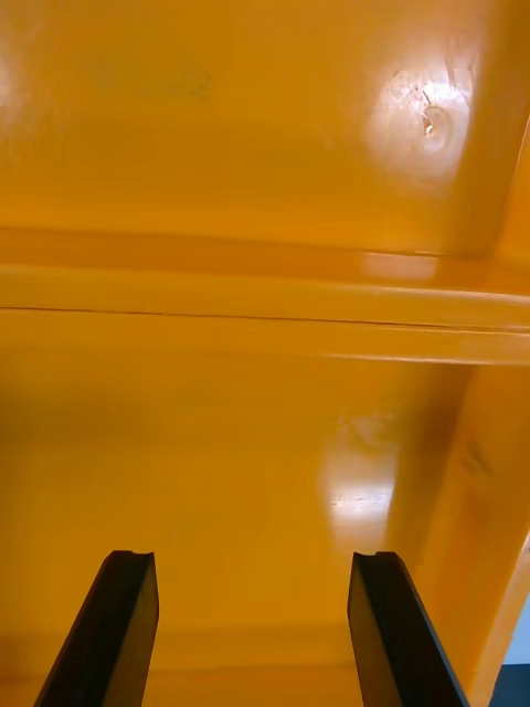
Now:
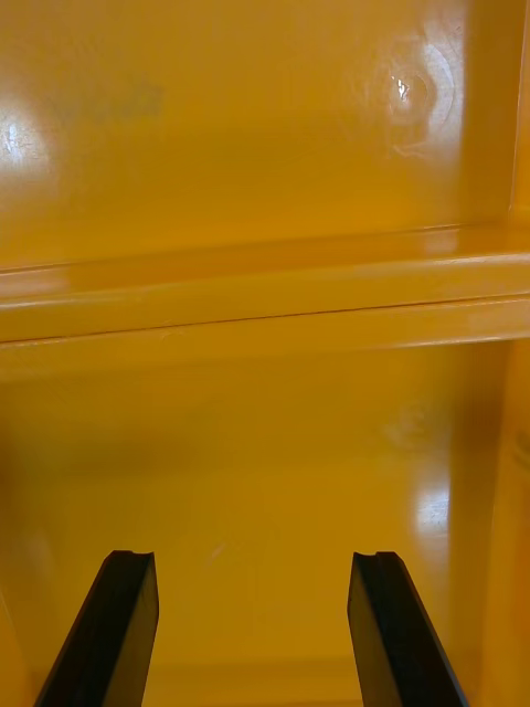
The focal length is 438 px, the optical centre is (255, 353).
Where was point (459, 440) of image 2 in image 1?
[416, 443]
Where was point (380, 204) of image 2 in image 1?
[383, 224]
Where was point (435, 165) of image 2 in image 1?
[436, 196]
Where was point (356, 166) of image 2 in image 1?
[368, 185]
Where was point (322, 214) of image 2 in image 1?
[331, 225]
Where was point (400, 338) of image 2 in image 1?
[401, 354]
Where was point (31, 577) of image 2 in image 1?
out of view
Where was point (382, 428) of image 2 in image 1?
[352, 427]
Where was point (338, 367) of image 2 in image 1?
[322, 368]
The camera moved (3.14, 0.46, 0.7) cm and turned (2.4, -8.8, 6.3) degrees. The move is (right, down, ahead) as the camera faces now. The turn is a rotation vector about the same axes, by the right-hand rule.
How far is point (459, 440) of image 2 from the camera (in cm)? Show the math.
Match in image 1: (416, 443)
Lens distortion: small
Without the rotation = (416, 443) rotated by (-2.4, 8.8, -6.3) degrees = (511, 446)
Disparity in x = 511 - 459 = 52 px
Pixels from centre = 511 - 255 = 256 px
Depth = (focal length * move right - pixels from centre * move ahead) / disparity = (438 * 3.14 - 256 * 0.7) / 52 = (1375.32 - 179.2) / 52 = 1196.12 / 52 = 23.0 cm
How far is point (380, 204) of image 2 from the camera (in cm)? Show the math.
Match in image 1: (383, 224)
Lens distortion: small
Without the rotation = (383, 224) rotated by (-2.4, 8.8, -6.3) degrees = (443, 219)
Disparity in x = 443 - 380 = 63 px
Pixels from centre = 443 - 255 = 188 px
Depth = (focal length * move right - pixels from centre * move ahead) / disparity = (438 * 3.14 - 188 * 0.7) / 63 = (1375.32 - 131.6) / 63 = 1243.72 / 63 = 19.7 cm
